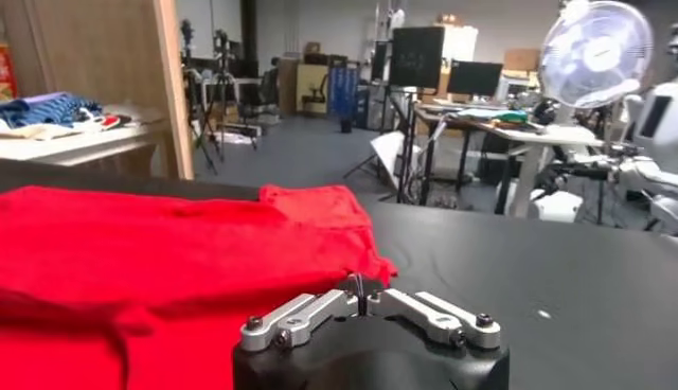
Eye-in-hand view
Measured in 3D, the distance from the spot at (318, 56) to the spot at (38, 120) is 6883 millimeters.
The estimated depth of the spot at (617, 235) from the camera is 468 millimeters.
The depth of the spot at (399, 95) is 3705 millimeters.
The spot at (617, 235) lies at a distance from the spot at (399, 95) of about 3450 millimeters.
Measured from the camera, the spot at (319, 90) sits behind the spot at (170, 338) by 7088 millimeters.
The distance from the spot at (319, 90) to the spot at (323, 237) is 7360 millimeters.
